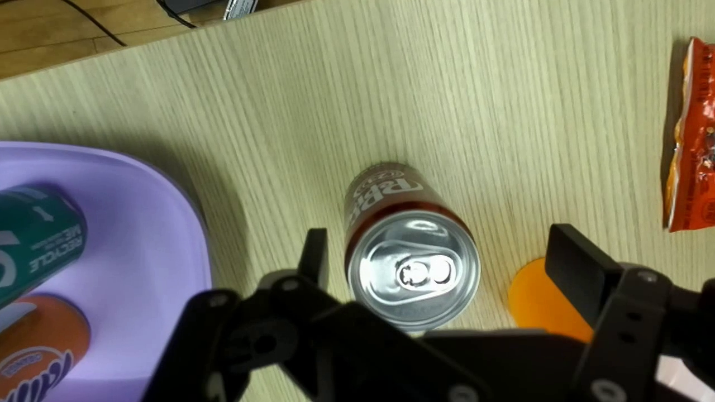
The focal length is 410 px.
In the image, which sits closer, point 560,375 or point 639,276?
point 560,375

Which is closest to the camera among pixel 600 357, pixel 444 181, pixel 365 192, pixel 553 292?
pixel 600 357

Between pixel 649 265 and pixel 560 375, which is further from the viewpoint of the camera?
pixel 649 265

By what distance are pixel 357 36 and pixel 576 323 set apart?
0.20 metres

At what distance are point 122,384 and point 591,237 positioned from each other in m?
0.33

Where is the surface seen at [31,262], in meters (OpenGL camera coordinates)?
(-0.169, -0.031, -0.210)

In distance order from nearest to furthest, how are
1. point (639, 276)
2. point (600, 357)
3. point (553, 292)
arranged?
point (600, 357) < point (639, 276) < point (553, 292)

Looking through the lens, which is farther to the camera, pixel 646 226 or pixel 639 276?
pixel 646 226

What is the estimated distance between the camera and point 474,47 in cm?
24.5

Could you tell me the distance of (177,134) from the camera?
252 mm

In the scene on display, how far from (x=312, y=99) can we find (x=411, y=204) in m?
0.12

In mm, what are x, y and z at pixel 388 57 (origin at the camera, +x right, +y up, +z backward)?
(17, 86, -246)

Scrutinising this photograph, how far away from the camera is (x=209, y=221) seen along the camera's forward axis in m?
0.27

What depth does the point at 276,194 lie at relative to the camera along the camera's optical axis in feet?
0.87

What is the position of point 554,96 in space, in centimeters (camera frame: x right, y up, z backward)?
(12.1, 6.5, -25.4)

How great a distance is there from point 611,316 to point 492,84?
0.19 meters

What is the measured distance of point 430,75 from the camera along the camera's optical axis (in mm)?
249

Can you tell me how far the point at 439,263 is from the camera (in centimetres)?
16.6

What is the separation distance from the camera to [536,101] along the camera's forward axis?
10.01 inches

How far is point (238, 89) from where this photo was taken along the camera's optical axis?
9.72 inches

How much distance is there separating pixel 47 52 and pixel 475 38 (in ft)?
3.38

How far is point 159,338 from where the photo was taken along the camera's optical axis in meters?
0.28

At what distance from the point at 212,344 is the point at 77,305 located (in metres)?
0.24
